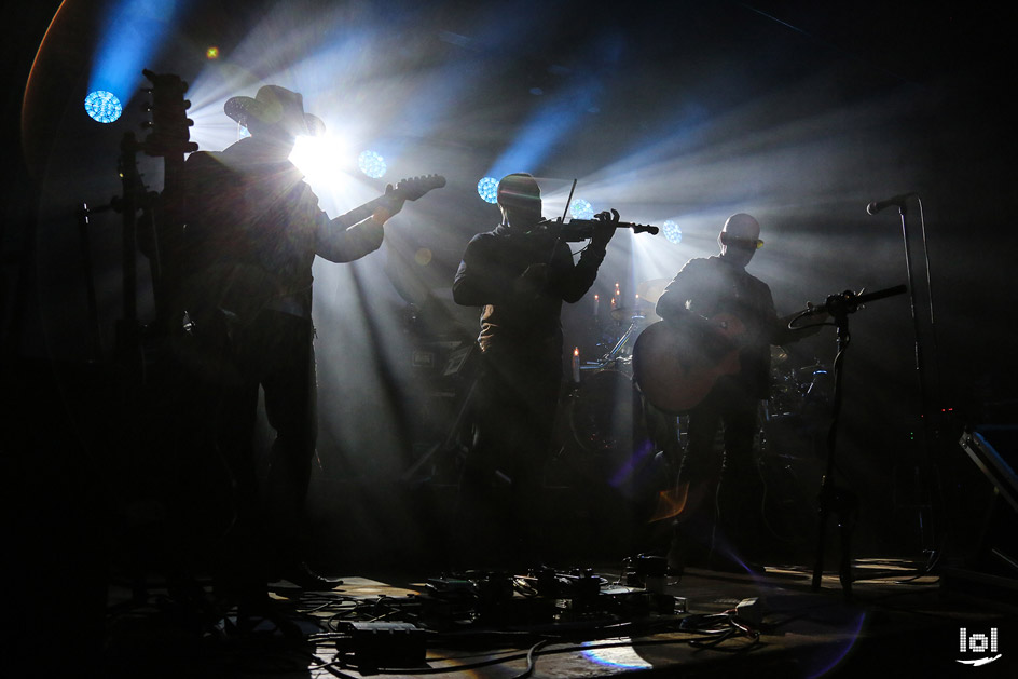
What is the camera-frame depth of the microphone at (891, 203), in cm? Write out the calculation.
Opposite edges: (866, 210), (916, 196)
Physical span across the view ≈ 31.4 cm
Span in the image = √((916 - 866)² + (210 - 196)²) = 52 px
Focal length ≈ 750 px
Depth = focal length × physical span / span in the image = 750 × 31.4 / 52 = 452.9 cm
